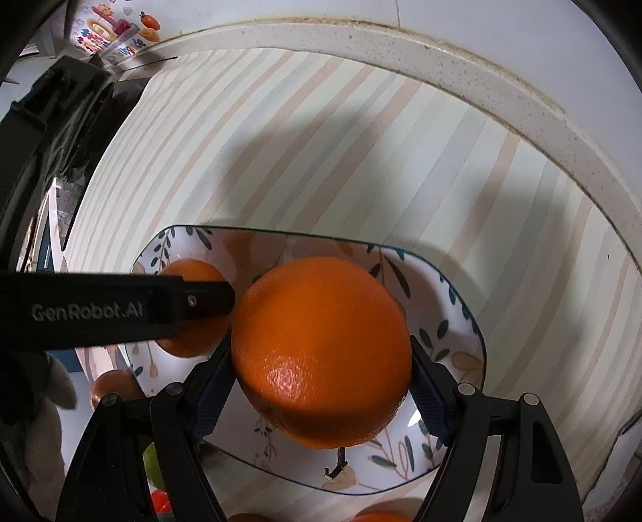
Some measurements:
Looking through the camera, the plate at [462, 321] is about 0.124 meters away.
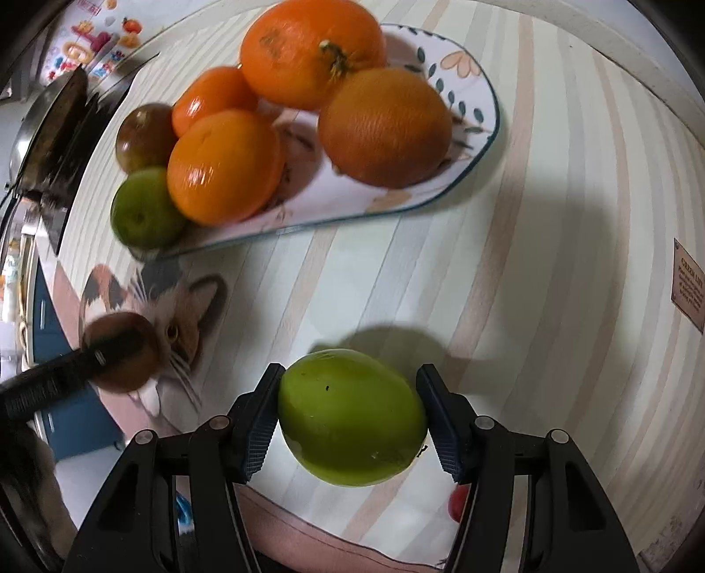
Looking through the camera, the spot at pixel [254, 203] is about 0.118 meters away.
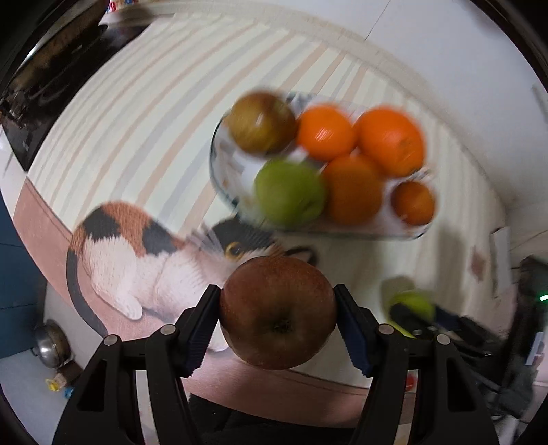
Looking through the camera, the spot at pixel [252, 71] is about 0.238 meters away.
